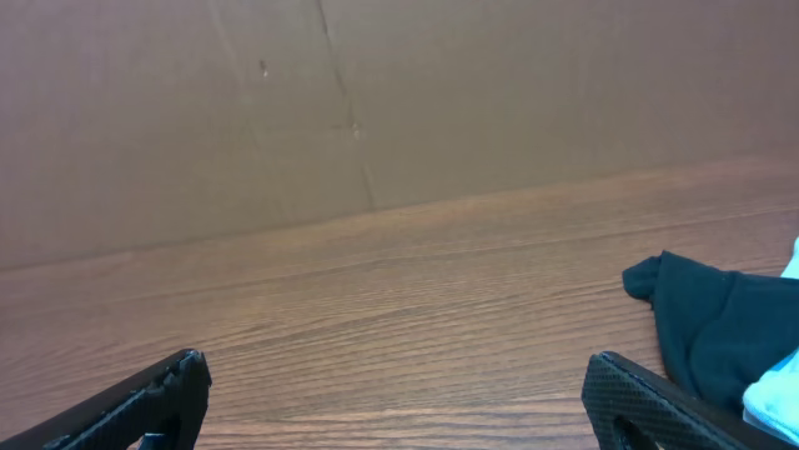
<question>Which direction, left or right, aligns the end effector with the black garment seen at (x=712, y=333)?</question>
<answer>For the black garment seen at (x=712, y=333), it's right.</answer>
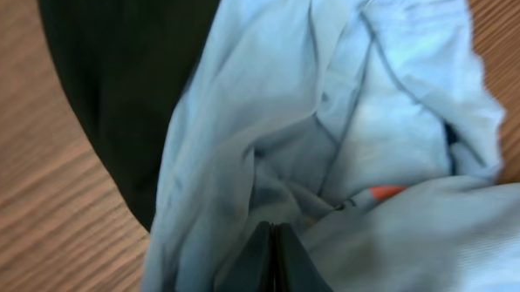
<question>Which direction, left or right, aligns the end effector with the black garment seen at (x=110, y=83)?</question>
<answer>For the black garment seen at (x=110, y=83), it's left.</answer>
